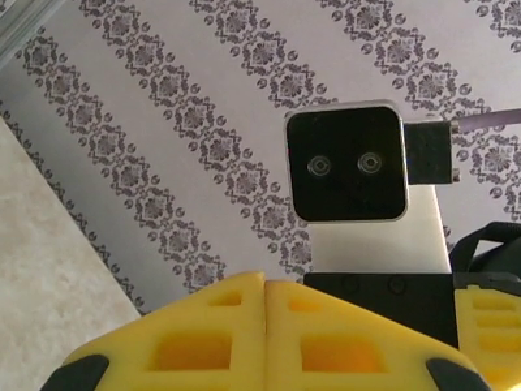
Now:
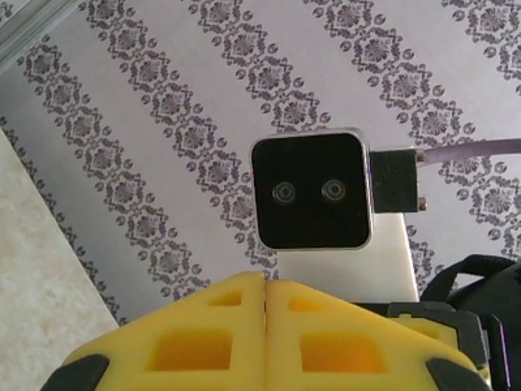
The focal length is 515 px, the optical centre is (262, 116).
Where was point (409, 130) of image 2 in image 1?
[405, 96]
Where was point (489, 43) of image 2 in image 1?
[480, 2]
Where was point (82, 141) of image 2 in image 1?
[85, 129]
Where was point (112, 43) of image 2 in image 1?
[107, 30]
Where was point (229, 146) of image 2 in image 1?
[229, 124]
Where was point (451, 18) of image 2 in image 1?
out of view
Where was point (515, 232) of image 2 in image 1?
[516, 189]
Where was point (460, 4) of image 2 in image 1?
out of view
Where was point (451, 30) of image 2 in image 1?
out of view
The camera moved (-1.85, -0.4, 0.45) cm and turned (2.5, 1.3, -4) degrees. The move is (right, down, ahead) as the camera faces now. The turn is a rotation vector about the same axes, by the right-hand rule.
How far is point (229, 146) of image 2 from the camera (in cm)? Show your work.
Match in image 1: (229, 124)
Lens distortion: small
With the camera's turn undone = (229, 124) rotated by (-2.5, -1.3, 4) degrees = (216, 144)
Parallax in x = 216 - 229 = -13 px
Pixels from centre = 216 - 262 = -46 px
Depth = (focal length * move right - pixels from centre * move ahead) / parallax = (515 * (-1.85) - (-46) * 0.45) / (-13) = (-952.75 - (-20.7)) / (-13) = -932.05 / (-13) = 71.7 cm
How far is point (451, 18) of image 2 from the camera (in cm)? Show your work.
Match in image 1: out of view, so can't triangulate
Estimated depth ~ 65.0 cm
